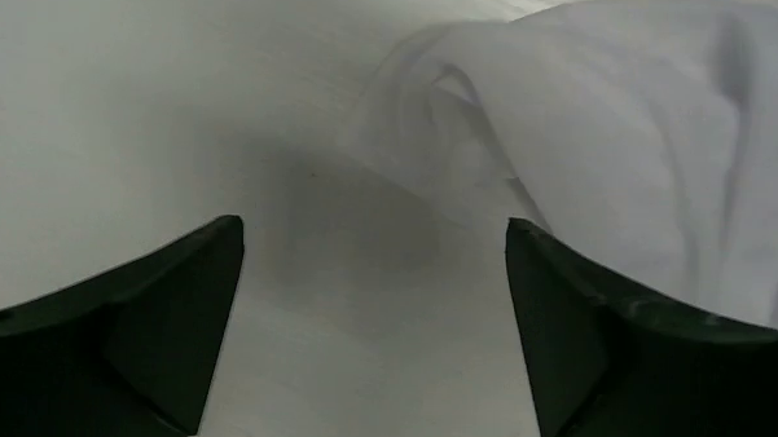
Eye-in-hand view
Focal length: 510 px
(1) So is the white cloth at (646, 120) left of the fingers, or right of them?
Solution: right
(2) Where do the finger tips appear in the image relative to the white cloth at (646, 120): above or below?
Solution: below
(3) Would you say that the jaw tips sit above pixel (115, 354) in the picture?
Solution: yes
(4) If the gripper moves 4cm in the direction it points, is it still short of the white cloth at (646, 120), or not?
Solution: yes
